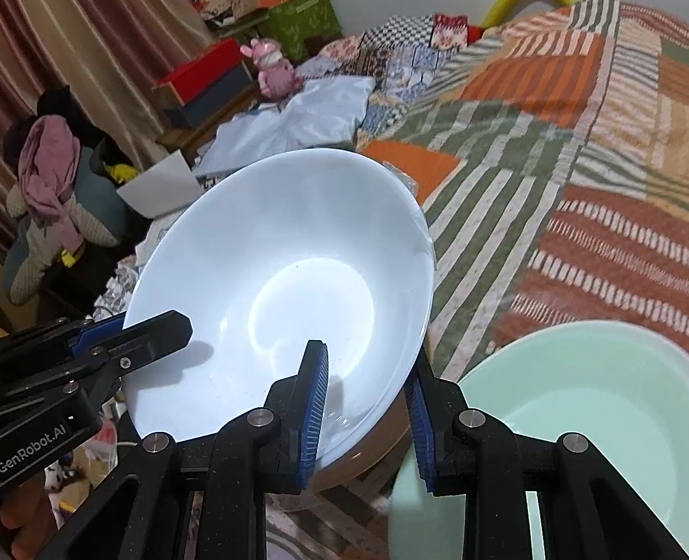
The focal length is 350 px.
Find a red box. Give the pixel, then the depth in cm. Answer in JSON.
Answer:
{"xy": [203, 66], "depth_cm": 83.1}

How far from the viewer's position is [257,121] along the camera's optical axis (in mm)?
778

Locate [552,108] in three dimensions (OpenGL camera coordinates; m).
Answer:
(0.244, 0.202, -0.318)

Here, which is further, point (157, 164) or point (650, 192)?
point (157, 164)

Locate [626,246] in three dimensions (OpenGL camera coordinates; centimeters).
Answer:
(21.1, 2.3, -19.5)

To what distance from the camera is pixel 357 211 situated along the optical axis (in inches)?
5.73

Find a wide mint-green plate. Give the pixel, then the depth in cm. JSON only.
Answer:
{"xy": [595, 430], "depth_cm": 13.6}

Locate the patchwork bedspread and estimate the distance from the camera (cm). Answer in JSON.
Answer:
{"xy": [595, 122], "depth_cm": 29.2}

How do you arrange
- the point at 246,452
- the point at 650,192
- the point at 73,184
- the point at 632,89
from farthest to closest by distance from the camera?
the point at 73,184 > the point at 632,89 > the point at 650,192 > the point at 246,452

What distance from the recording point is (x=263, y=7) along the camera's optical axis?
3.534 ft

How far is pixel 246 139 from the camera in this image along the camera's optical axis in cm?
74.4

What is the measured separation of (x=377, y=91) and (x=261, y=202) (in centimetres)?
78.7

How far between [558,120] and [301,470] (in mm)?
423

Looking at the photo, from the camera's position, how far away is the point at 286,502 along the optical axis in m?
0.173

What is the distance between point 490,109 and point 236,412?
0.393m

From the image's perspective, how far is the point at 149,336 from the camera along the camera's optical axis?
0.436 ft

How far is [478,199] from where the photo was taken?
0.275 metres

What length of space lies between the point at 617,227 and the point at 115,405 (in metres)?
0.742

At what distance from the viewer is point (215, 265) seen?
0.172 metres

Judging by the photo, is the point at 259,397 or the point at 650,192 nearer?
the point at 259,397
